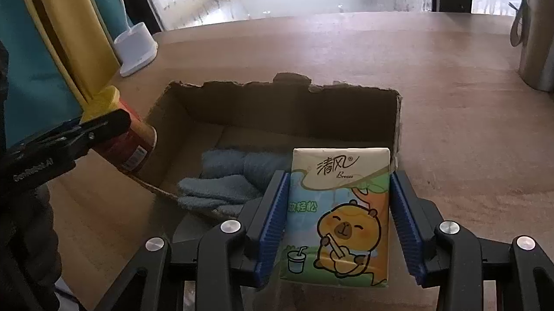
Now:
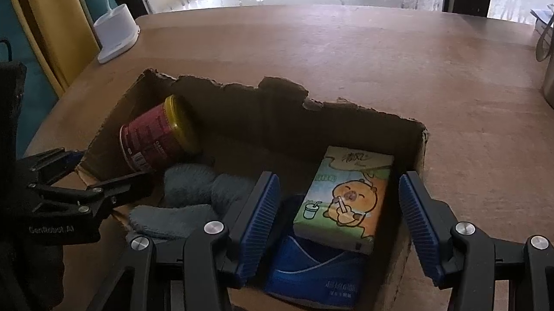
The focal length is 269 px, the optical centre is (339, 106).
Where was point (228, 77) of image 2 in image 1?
[247, 78]
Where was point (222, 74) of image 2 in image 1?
[242, 77]
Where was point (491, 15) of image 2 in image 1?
[474, 10]
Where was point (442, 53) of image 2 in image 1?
[427, 47]
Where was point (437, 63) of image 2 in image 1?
[423, 55]
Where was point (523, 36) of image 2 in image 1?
[502, 27]
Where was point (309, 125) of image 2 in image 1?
[316, 105]
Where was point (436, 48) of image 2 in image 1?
[423, 43]
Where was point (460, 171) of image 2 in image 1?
[442, 138]
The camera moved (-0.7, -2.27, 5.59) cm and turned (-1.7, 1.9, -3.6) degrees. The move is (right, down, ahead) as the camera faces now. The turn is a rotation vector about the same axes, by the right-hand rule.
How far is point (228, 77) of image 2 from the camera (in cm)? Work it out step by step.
Match in image 1: (247, 78)
Lens distortion: too large to triangulate
Depth ≈ 30.9 cm
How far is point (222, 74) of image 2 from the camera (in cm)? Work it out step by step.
Match in image 1: (242, 77)
Lens distortion: too large to triangulate
Depth ≈ 31.5 cm
